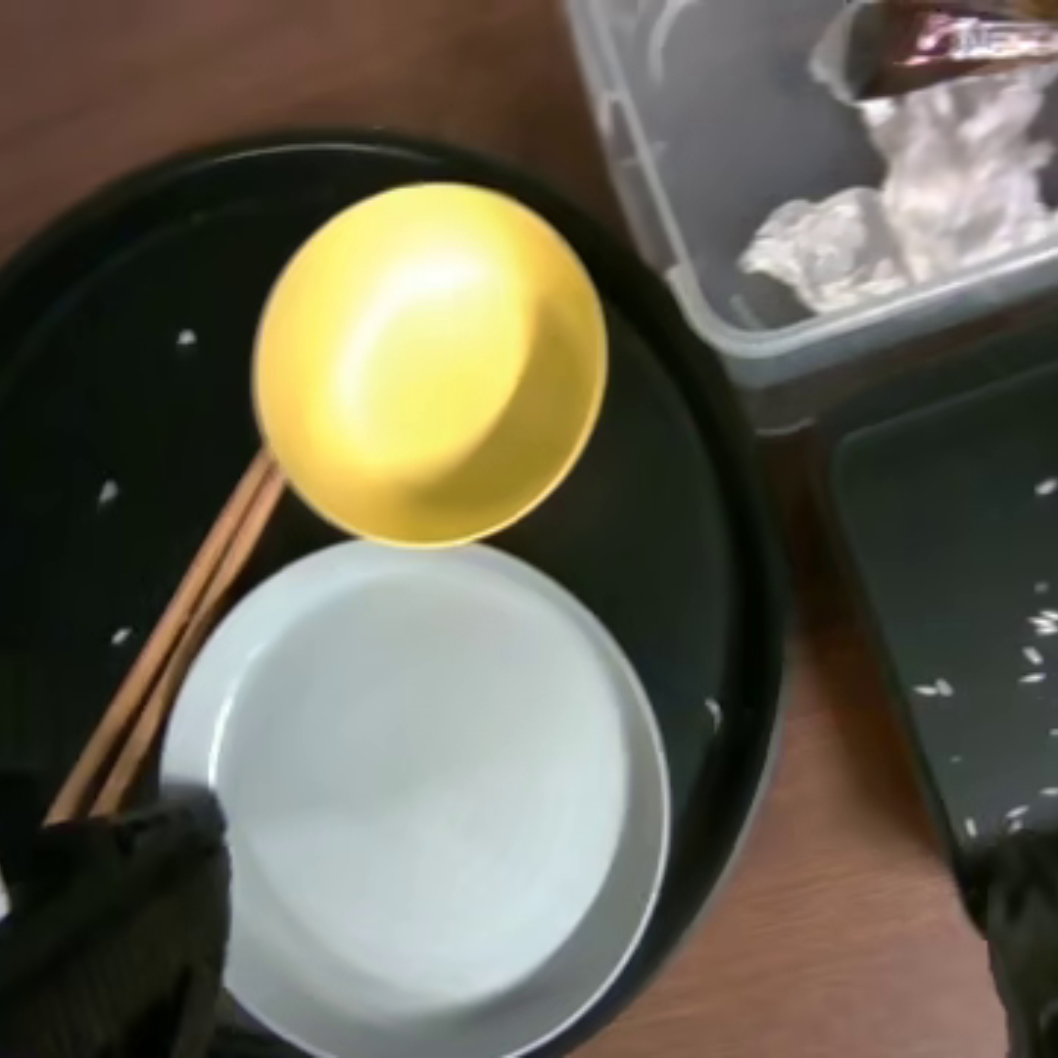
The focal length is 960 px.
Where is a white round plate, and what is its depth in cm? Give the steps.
Position in the image: (412, 724)
Edge pixels: (221, 799), (668, 799)
Span in the image = 668 - 221 = 447 px
Physical span ~ 17.2 cm
Depth = focal length * physical span / span in the image = 960 * 17.2 / 447 = 36.9 cm
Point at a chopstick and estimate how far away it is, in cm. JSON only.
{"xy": [236, 512], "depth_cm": 37.4}
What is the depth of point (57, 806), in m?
0.375
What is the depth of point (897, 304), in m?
0.244
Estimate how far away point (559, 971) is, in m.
0.334
